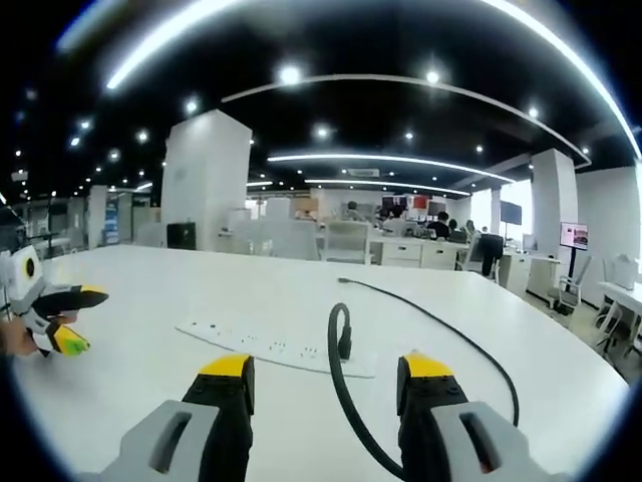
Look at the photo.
Q: The spot at column 163, row 349 — depth (centimetres)?
A: The depth of the spot at column 163, row 349 is 20.2 centimetres.
Q: From this vantage point, how far off is the spot at column 324, row 336 (centimetres)?
A: The spot at column 324, row 336 is at a depth of 29.7 centimetres.
Q: How far is the spot at column 201, row 227 from where the picture was taken (centimetres)?
A: From the lens, the spot at column 201, row 227 is about 240.5 centimetres away.
